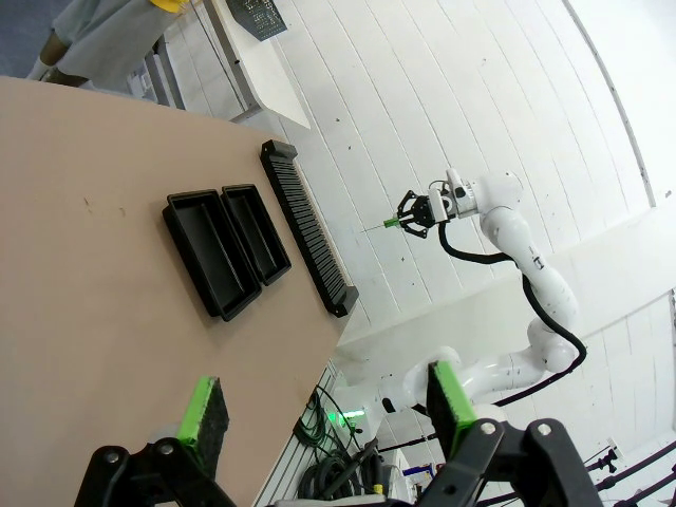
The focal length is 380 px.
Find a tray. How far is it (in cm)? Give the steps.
Location: (212, 252)
Opposite edges: (185, 193), (239, 310)
Size in the image = sqrt((239 - 185)^2 + (310 - 193)^2) = 129 px
Actual size: about 18.8 cm
Distance = focal length * actual size / size in the image = 380 * 18.8 / 129 = 55.4 cm
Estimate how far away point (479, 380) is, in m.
0.99
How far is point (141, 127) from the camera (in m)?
0.50
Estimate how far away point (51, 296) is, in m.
0.28
